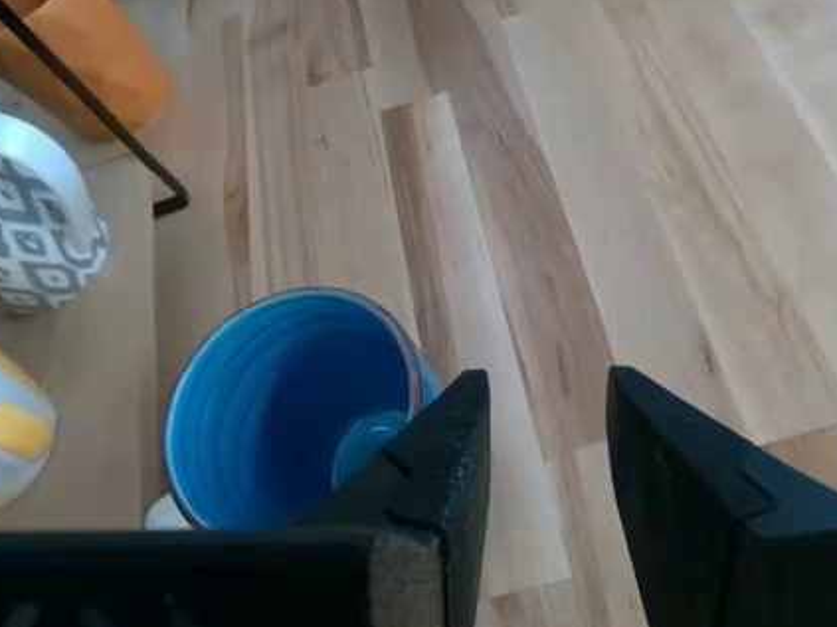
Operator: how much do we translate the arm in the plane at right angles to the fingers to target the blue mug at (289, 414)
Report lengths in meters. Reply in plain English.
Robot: 0.093 meters left and 0.086 meters down should do it.
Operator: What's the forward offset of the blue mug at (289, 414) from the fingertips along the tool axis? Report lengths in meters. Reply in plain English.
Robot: 0.131 meters ahead.
